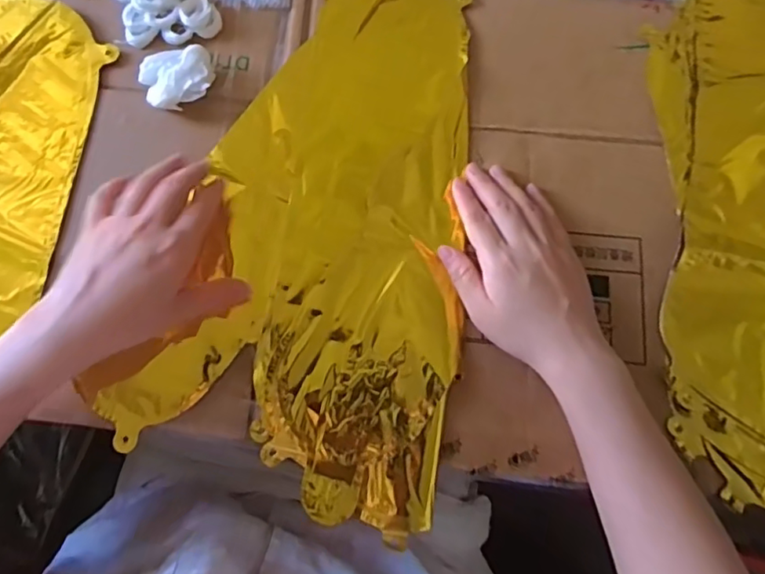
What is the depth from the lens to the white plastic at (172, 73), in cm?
44.4
